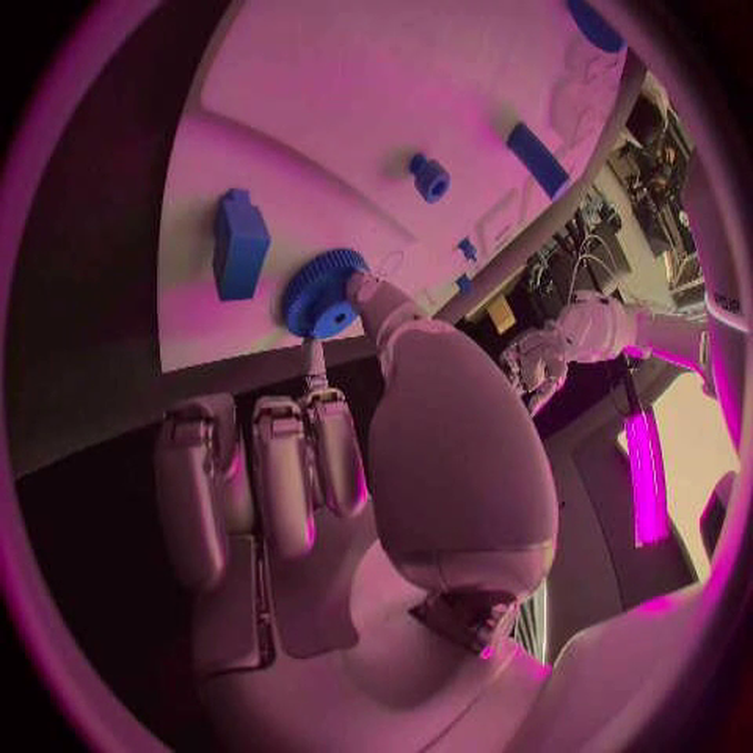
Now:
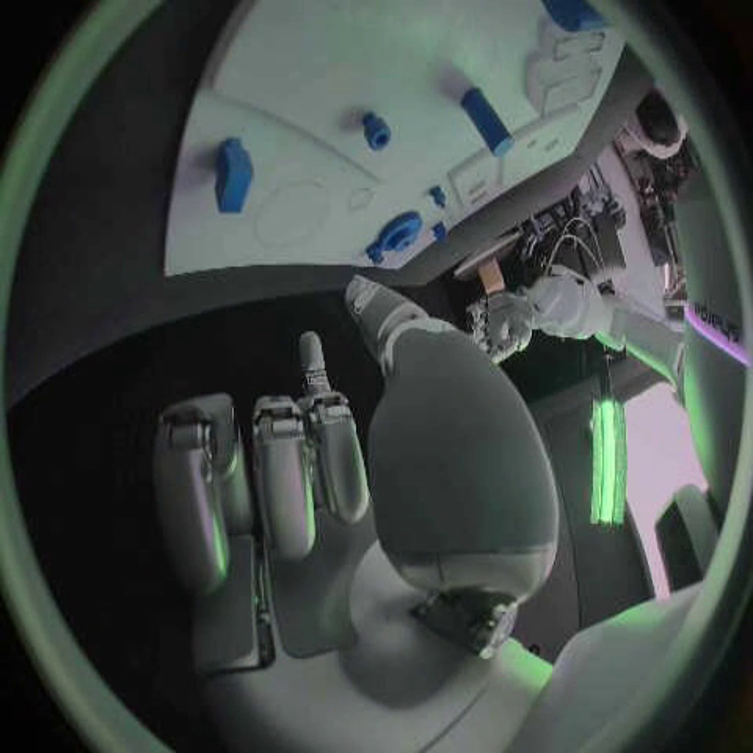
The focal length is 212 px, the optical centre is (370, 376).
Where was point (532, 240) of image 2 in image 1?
[538, 269]
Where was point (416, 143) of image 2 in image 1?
[456, 191]
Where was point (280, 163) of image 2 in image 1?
[300, 225]
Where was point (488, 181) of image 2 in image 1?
[513, 222]
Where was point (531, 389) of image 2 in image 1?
[558, 418]
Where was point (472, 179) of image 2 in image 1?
[500, 224]
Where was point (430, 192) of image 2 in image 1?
[460, 244]
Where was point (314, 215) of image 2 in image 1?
hidden
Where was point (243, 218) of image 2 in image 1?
[256, 299]
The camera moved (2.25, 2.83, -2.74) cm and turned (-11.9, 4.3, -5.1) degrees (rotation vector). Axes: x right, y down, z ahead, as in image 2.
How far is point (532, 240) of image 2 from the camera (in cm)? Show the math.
In image 1: (538, 269)
Lens distortion: too large to triangulate
Estimated depth ≈ 101.0 cm
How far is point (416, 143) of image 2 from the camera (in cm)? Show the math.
In image 1: (456, 191)
Lens distortion: too large to triangulate
Estimated depth ≈ 12.1 cm
